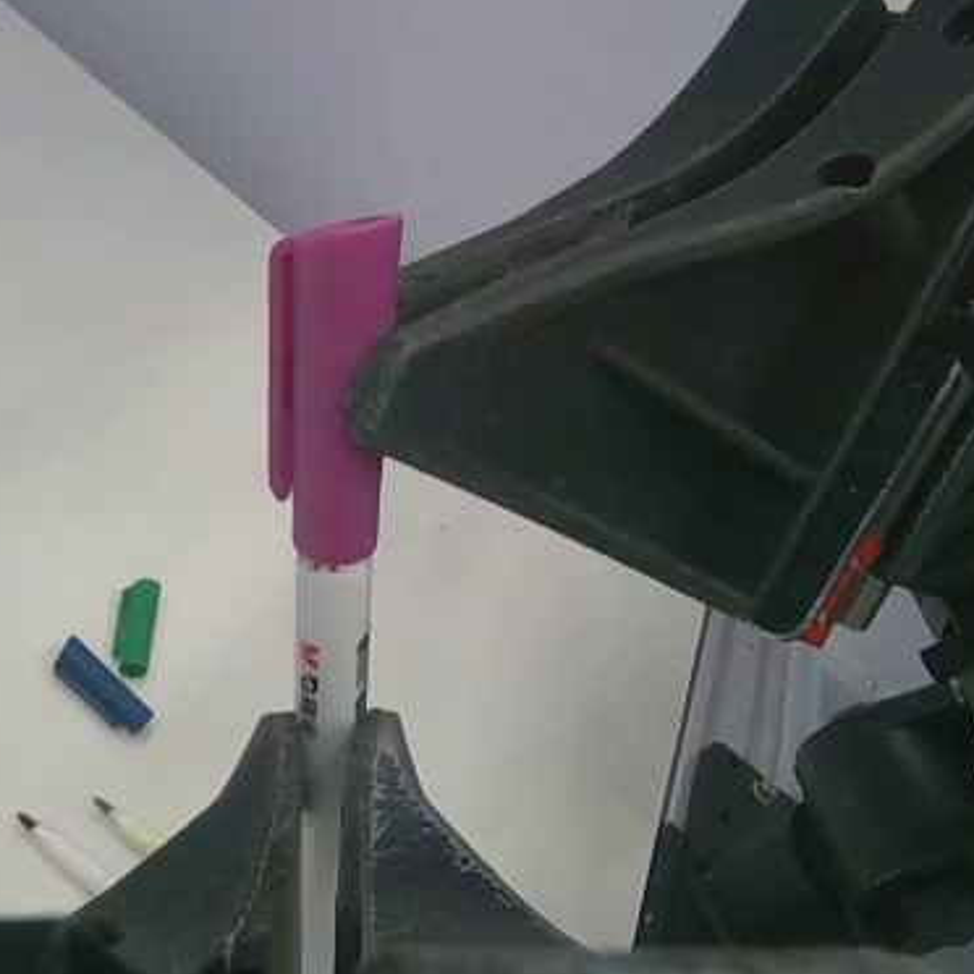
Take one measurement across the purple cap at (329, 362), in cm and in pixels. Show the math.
Physical size ≈ 3.9 cm
Edge pixels: (319, 561), (337, 226)
Size in pixels = √((337 - 319)² + (561 - 226)²) = 335 px
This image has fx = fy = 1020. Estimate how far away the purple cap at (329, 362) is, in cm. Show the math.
Depth = focal length × physical size / size in pixels = 1020 × 3.9 / 335 = 11.9 cm
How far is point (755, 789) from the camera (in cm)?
54.2
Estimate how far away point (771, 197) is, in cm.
13.8
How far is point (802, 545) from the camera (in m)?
0.16
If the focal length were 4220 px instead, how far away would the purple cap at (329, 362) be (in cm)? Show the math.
Depth = focal length × physical size / size in pixels = 4220 × 3.9 / 335 = 49.1 cm
